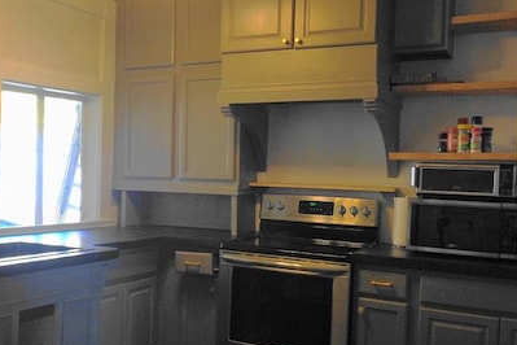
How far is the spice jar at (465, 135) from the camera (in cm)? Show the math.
Edges: (464, 117), (464, 152)
Real size ≈ 16.7 cm
Apparent size = 152 - 117 = 35 px
Focal length ≈ 610 px
Distance = focal length * real size / apparent size = 610 * 16.7 / 35 = 291.1 cm
